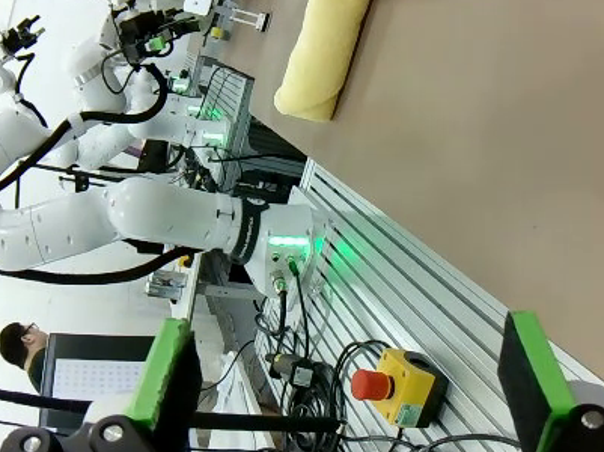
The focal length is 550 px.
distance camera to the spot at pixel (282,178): 209.7 cm
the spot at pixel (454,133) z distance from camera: 45.5 cm
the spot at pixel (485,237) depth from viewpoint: 39.8 cm
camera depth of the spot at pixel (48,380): 117.2 cm
